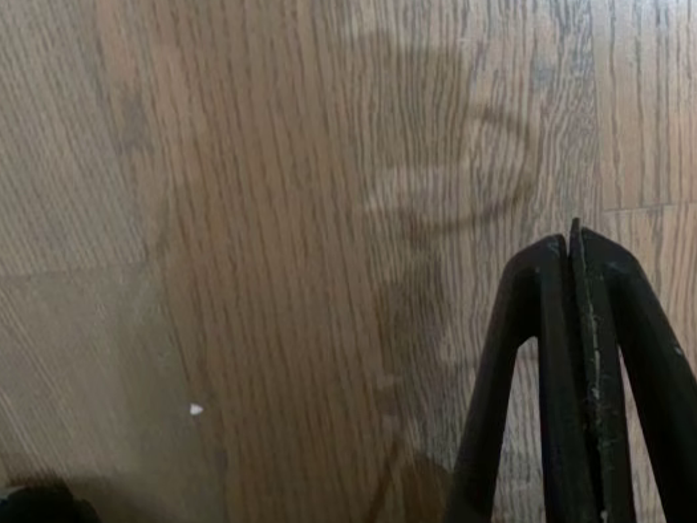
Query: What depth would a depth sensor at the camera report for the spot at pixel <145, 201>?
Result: 0.49 m
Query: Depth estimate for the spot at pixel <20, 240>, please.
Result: 0.51 m
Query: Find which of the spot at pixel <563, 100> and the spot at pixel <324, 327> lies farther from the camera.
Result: the spot at pixel <324, 327>
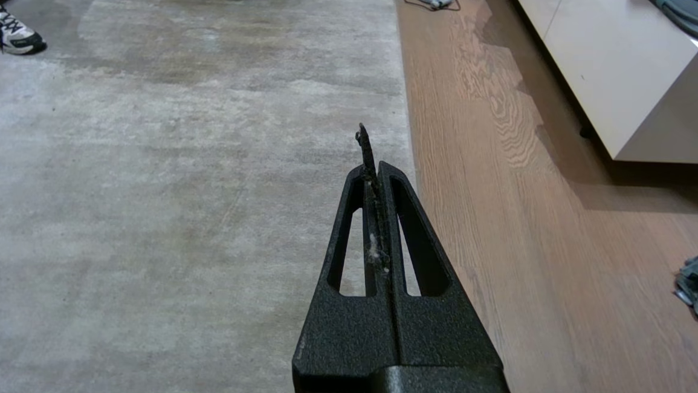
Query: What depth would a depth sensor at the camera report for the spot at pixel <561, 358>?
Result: 0.75 m
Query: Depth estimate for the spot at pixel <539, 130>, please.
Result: 1.19 m
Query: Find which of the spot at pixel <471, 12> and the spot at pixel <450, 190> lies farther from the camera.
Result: the spot at pixel <471, 12>
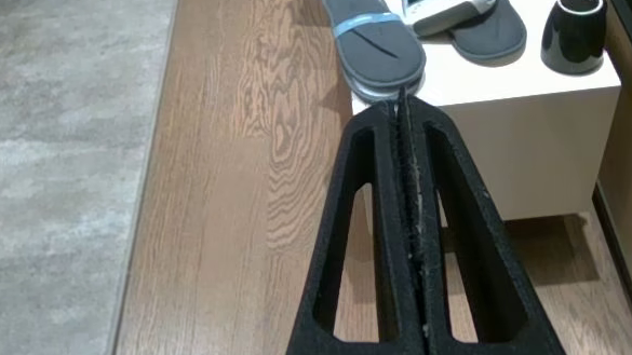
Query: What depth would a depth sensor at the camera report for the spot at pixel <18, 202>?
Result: 1.49 m
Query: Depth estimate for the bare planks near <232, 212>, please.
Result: 1.41 m
